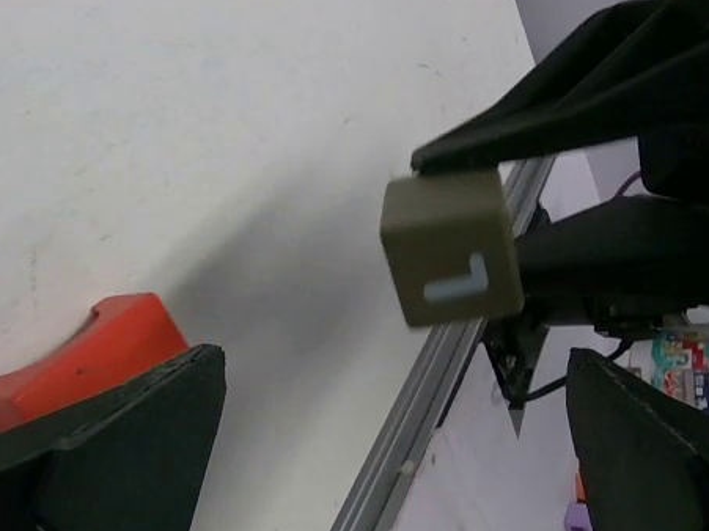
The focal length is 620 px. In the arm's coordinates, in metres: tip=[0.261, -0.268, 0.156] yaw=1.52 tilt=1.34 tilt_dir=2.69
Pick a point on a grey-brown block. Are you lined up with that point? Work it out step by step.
Grey-brown block: at (445, 225)
Going straight down, the gripper lands at: (69, 381)
Gap right in the image ≈ -0.009 m, ignoring height (the point only appears right of the landing spot because of the viewpoint)
Gap up in the image ≈ 0.028 m
Image right, in the arm's axes = (cos(yaw), sin(yaw)) = (cos(1.52), sin(1.52)) = (0.051, 0.999)
Image up, in the arm's axes = (-sin(yaw), cos(yaw)) = (-0.999, 0.051)
Move = gap right · image right + gap up · image up = -0.009 · (0.051, 0.999) + 0.028 · (-0.999, 0.051) = (-0.028, -0.008) m
New position = tip + move = (0.261, -0.268) + (-0.028, -0.008) = (0.233, -0.276) m
Distance to move = √((-0.028)² + (-0.008)²) = 0.029 m
Lined up (within 0.02 m)? 0.029 ≥ 0.02, so no
